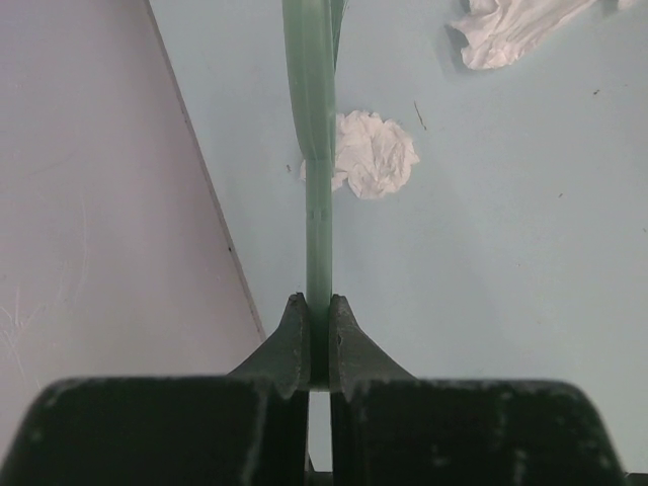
What depth does the camera see the surface at (x=54, y=46) at?
About 40.2 cm
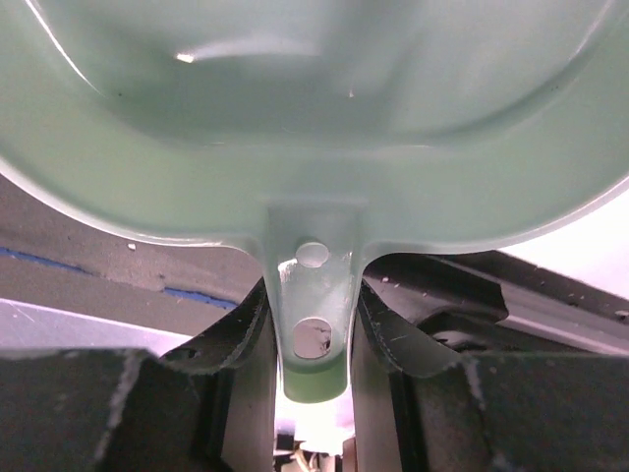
What depth does the camera see the surface at (x=280, y=182) at?
About 9.9 cm
